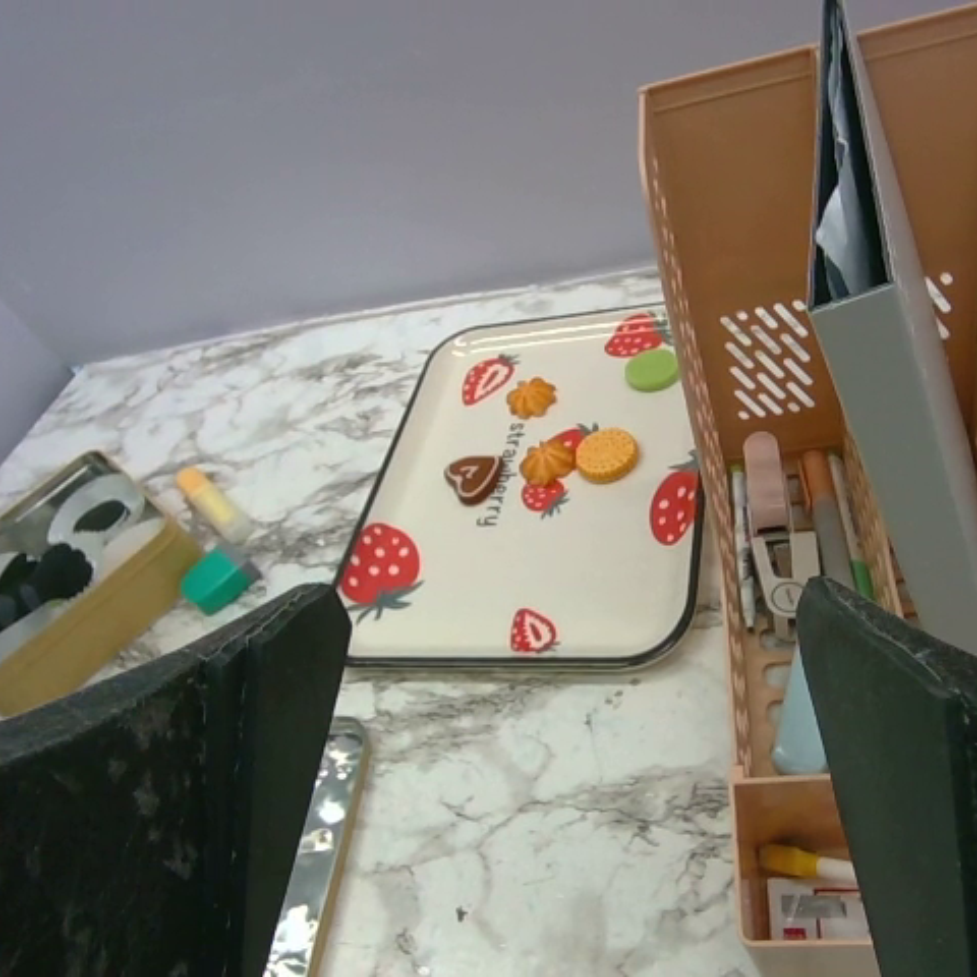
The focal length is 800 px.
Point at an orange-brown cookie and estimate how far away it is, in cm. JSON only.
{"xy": [532, 397], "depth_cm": 67.2}
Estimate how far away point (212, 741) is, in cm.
10.0
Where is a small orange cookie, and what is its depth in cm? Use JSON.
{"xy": [609, 452], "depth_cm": 59.4}
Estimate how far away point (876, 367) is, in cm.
19.1
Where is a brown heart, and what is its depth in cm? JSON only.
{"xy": [473, 477], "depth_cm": 62.3}
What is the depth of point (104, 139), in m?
0.752
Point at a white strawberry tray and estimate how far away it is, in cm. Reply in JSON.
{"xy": [572, 575], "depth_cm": 54.1}
